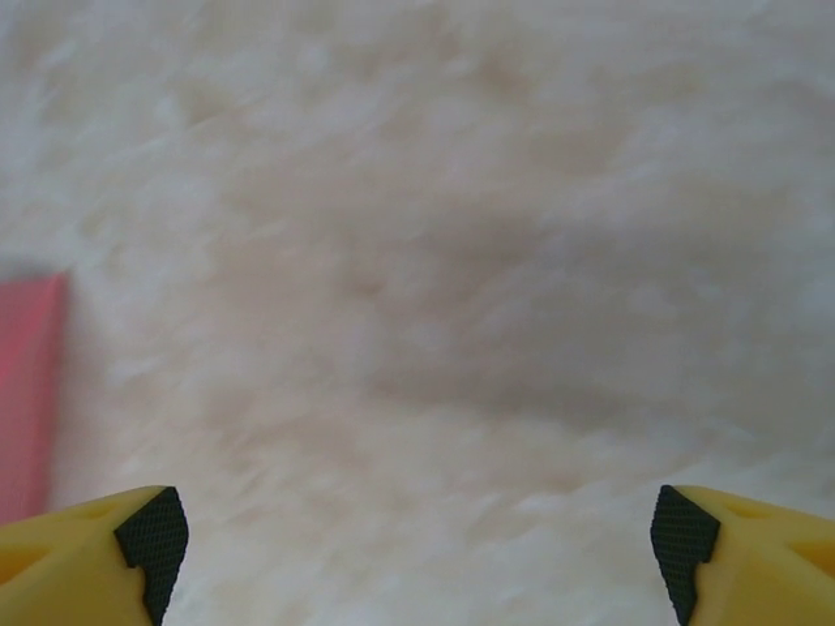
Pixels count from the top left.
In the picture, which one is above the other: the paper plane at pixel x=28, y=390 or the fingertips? the paper plane at pixel x=28, y=390
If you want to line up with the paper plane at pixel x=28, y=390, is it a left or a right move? left
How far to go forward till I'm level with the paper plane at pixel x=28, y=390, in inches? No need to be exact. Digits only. 5
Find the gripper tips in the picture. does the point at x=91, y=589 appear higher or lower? lower
